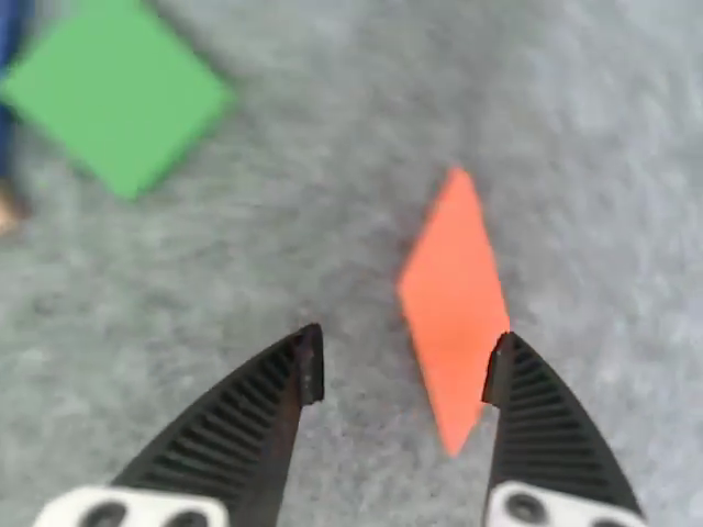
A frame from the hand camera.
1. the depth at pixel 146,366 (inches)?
Roughly 5.3 inches.
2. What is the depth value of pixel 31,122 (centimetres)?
Roughly 12.1 centimetres.
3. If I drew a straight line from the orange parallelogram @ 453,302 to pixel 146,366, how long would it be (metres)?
Roughly 0.085 metres.
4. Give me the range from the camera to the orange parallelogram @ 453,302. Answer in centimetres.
Roughly 13.9 centimetres.
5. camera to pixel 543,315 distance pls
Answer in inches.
Roughly 5.6 inches.
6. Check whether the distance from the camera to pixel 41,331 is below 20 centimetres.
Yes.
